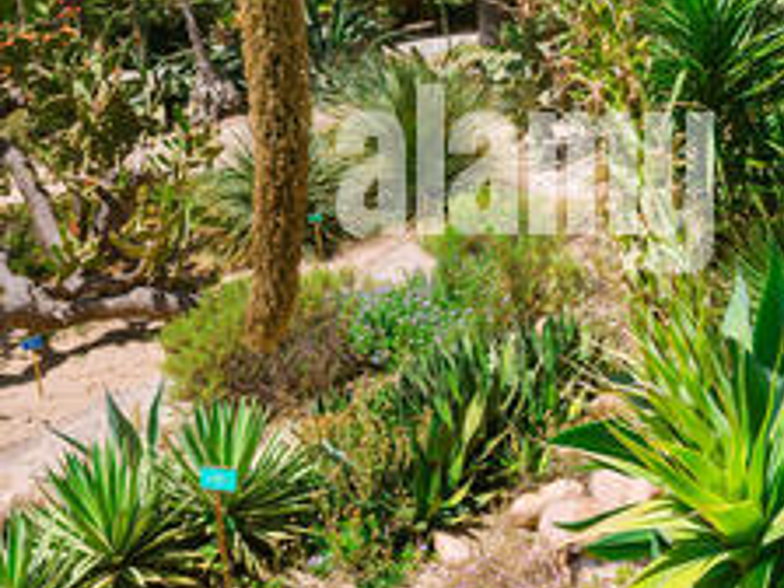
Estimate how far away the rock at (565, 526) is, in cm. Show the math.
Edge pixels: (542, 513), (598, 513)
Real size ≈ 24.3 cm
Apparent size = 598 - 542 = 56 px
Focal length ≈ 1010 px
Distance = focal length × real size / apparent size = 1010 × 24.3 / 56 = 438.3 cm
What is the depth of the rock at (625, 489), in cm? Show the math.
Edge pixels: (589, 491), (653, 491)
Real size ≈ 27.8 cm
Apparent size = 653 - 589 = 64 px
Distance = focal length × real size / apparent size = 1010 × 27.8 / 64 = 438.7 cm
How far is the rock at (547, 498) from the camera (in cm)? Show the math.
Edge pixels: (512, 521), (578, 480)
Real size ≈ 34.7 cm
Apparent size = √((578 - 512)² + (521 - 480)²) = 78 px
Distance = focal length × real size / apparent size = 1010 × 34.7 / 78 = 449.3 cm
